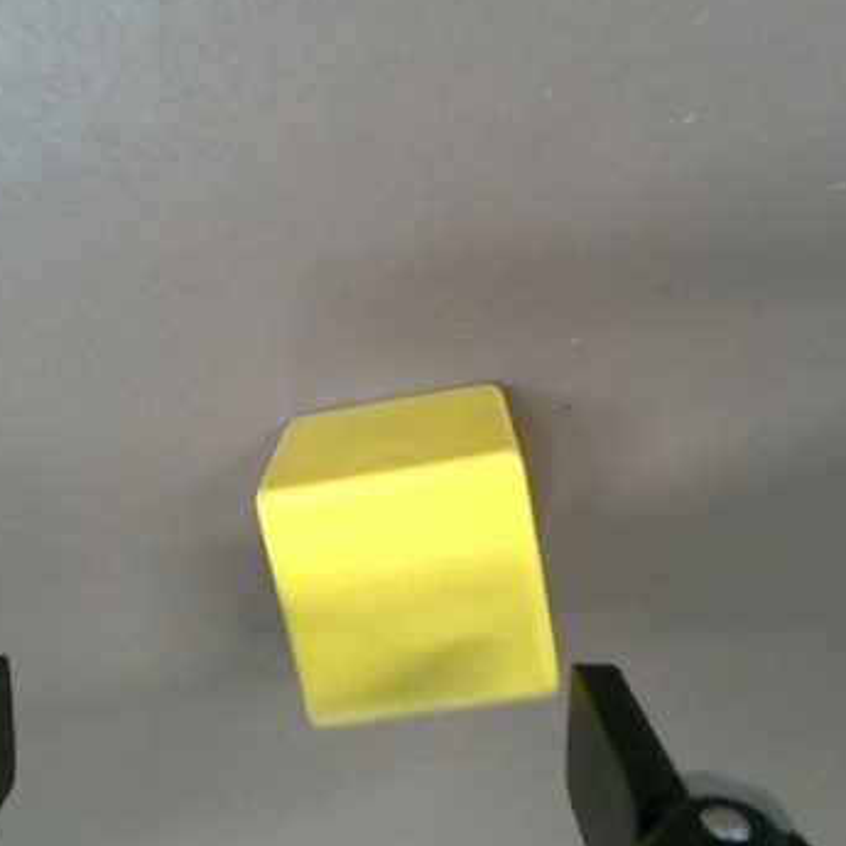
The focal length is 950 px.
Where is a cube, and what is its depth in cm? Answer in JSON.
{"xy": [408, 557], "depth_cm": 17.3}
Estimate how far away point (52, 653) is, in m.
0.24
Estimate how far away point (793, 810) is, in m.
0.23
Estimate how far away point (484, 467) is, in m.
0.17
